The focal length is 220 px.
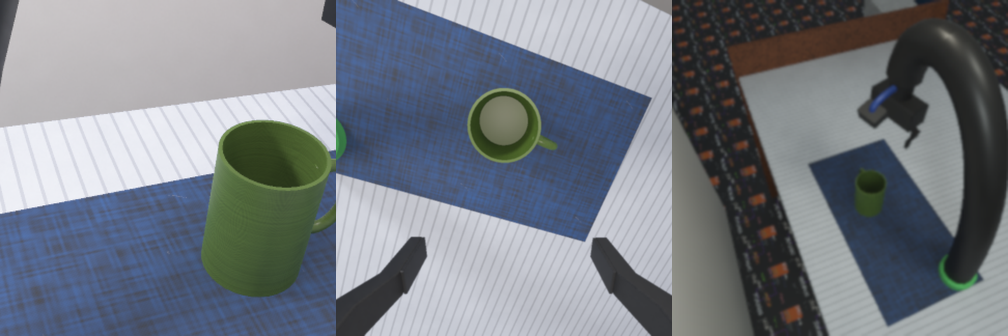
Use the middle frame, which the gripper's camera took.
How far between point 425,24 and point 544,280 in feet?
1.577

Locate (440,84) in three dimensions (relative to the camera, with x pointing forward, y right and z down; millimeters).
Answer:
(337, -95, -126)

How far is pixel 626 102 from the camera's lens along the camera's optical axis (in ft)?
1.131

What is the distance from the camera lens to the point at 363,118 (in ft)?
1.148

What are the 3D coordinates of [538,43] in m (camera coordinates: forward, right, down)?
(0.323, 0.051, -0.183)

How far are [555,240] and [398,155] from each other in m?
0.312

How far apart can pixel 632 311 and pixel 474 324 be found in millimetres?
470

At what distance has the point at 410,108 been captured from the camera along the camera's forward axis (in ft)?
1.137

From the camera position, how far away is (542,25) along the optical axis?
1.041 feet

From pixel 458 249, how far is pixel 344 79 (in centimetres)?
32.8

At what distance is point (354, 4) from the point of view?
1.018 feet

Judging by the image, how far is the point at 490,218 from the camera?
397 mm

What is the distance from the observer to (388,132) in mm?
356

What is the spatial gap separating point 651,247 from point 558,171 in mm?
246

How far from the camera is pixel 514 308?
17.75 inches

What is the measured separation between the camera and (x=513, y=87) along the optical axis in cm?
33.9

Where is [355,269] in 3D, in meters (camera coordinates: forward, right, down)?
(0.422, -0.275, 0.188)
